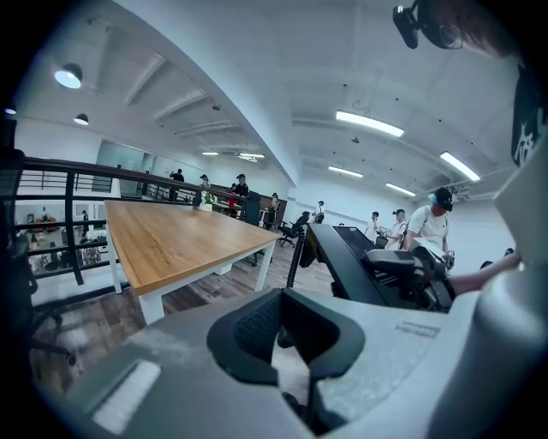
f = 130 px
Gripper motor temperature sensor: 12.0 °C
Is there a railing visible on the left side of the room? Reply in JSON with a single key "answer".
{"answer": "yes"}
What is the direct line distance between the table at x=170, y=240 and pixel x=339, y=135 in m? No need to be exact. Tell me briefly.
distance from the table at x=170, y=240 to pixel x=339, y=135 is roughly 4.2 m
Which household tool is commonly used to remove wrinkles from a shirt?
An iron
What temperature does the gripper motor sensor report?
12.0 °C
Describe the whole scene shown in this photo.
A wide fisheye view shows a bright indoor workspace with a white ceiling, strip lights and a wood-look floor. A gripper fills the foreground, with furniture and a dark railing beyond it. Several people are standing around the room, some of them wearing caps.
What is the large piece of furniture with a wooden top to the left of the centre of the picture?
It is a table with white legs.
